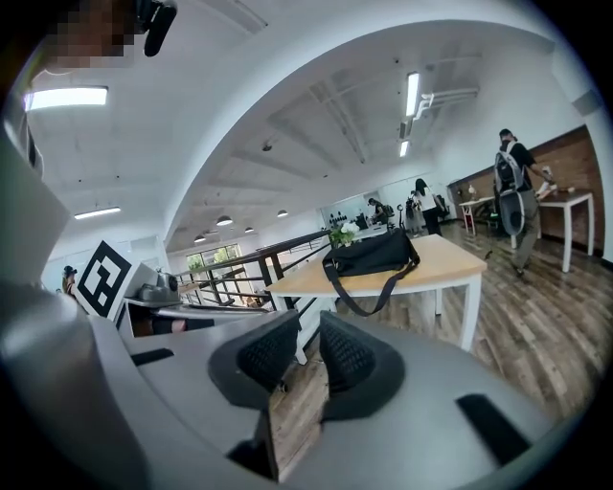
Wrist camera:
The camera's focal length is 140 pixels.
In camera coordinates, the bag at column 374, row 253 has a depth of 0.707 meters.
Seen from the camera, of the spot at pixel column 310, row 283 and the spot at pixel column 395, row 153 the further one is the spot at pixel column 395, row 153.
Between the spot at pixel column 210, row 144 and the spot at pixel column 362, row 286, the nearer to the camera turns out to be the spot at pixel column 362, row 286.
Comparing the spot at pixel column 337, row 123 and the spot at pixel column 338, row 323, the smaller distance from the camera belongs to the spot at pixel column 338, row 323.
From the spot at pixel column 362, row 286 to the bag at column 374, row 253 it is 0.201 meters.
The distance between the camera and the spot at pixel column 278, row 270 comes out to 1.305 meters.
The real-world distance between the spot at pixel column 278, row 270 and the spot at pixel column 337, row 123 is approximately 3.738 meters.
